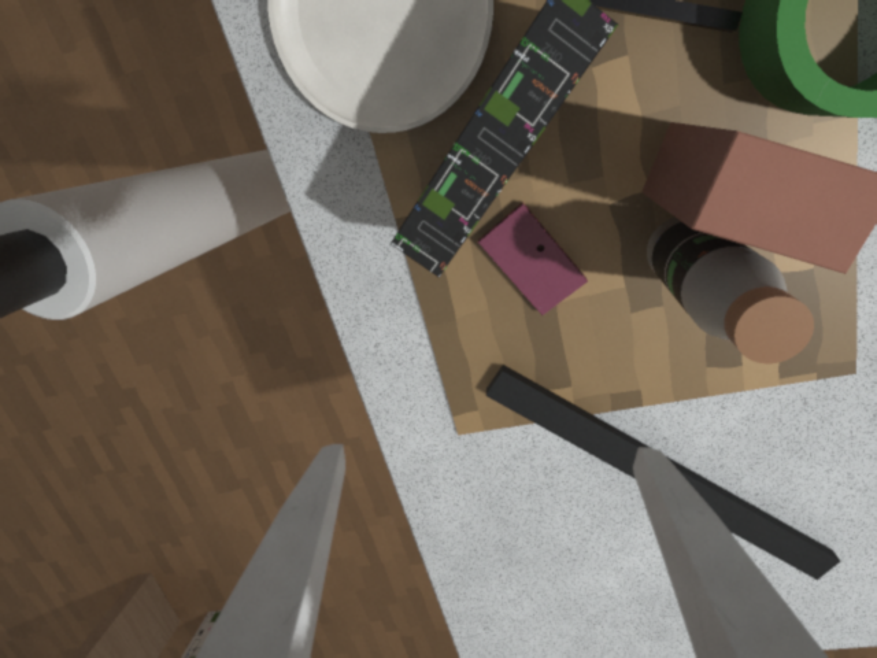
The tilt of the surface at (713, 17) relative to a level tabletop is 0°.
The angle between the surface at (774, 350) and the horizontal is 0°.
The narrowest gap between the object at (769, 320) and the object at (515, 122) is 10.1 cm.
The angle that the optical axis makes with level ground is 66°.
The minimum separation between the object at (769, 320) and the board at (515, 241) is 4.0 cm.
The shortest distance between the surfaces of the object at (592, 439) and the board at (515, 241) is 4.9 cm.
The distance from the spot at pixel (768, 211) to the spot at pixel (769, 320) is 4.9 cm.
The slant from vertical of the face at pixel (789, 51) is 90°.
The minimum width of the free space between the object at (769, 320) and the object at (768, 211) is 0.4 cm.
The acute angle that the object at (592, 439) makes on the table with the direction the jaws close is 29°.
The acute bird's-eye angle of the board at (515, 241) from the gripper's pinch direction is 47°.
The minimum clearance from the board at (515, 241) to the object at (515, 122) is 1.3 cm.
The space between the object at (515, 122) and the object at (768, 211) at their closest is 6.4 cm.
